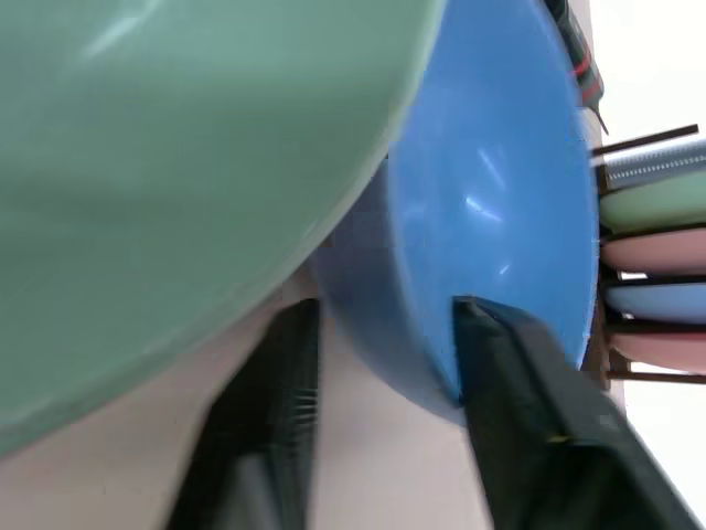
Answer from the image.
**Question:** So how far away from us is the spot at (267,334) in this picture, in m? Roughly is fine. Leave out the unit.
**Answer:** 0.08

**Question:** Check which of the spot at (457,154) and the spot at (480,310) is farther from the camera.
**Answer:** spot at (457,154)

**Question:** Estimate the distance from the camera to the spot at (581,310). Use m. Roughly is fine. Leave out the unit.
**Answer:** 0.16

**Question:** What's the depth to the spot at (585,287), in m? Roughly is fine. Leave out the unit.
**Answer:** 0.17

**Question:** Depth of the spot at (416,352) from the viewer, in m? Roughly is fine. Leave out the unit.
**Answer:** 0.09

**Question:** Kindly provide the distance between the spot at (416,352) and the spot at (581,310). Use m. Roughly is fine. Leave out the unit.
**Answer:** 0.11

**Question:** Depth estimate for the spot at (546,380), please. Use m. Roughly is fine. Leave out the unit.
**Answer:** 0.06

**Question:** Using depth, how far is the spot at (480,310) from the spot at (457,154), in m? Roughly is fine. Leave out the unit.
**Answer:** 0.11

